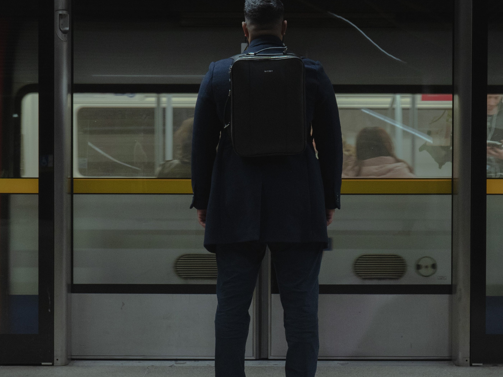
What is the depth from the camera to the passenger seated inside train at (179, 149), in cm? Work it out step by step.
Edge pixels: (190, 117), (186, 178)
True span across the view ≈ 34.7 cm
Span in the image = √((190 - 186)² + (178 - 117)²) = 61 px
Focal length ≈ 790 px
Distance from the camera = focal length × true span / span in the image = 790 × 34.7 / 61 = 449.4 cm
